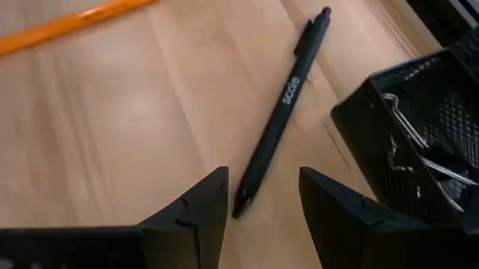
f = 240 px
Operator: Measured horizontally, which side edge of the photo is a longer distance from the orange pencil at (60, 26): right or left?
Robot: right
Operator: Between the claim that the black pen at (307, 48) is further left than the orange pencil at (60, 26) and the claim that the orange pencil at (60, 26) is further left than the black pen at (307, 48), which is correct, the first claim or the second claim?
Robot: the second claim
